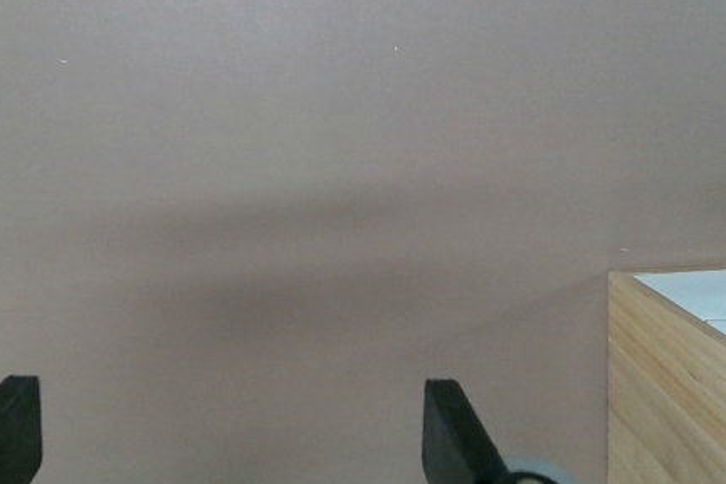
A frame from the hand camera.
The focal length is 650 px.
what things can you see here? a plain greyish surface with a few tiny white specks, two dark gripper fingers, a light wooden box-like object with something white inside, and a bit of something pale blue-grey at the bottom.
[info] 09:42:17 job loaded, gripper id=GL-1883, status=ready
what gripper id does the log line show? the gripper id in the log is GL-1883.
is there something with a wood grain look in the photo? yes, there is
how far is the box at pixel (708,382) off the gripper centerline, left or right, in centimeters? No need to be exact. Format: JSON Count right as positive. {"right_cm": 30}
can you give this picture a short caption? gripper over a mostly bare grey surface
